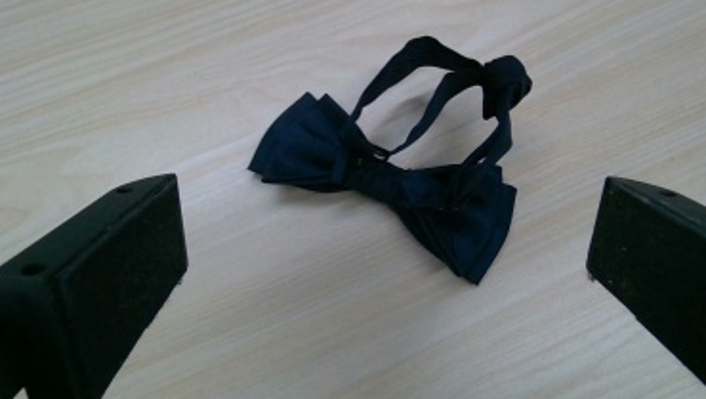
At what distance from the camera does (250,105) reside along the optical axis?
208mm

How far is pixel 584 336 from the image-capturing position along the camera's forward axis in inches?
6.92

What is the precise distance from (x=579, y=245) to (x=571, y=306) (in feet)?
0.090

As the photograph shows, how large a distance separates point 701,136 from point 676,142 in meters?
0.013

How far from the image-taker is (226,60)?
0.215 m

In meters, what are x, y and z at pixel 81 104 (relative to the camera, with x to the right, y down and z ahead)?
(-0.138, -0.049, 0.210)

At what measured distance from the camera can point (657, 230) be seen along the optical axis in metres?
0.074

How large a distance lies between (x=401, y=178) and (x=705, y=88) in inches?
6.52

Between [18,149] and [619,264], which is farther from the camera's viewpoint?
[18,149]

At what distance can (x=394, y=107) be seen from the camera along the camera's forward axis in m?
0.205

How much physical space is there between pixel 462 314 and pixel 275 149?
0.110 meters

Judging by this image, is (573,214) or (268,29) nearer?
(573,214)

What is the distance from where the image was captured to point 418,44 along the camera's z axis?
7.05 inches

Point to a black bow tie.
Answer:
(388, 174)

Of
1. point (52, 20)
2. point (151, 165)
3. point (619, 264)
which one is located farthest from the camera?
point (52, 20)

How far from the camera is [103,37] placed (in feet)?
0.722

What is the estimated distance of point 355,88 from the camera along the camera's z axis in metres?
0.209

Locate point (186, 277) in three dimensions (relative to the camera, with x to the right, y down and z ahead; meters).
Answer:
(-0.075, 0.035, 0.187)
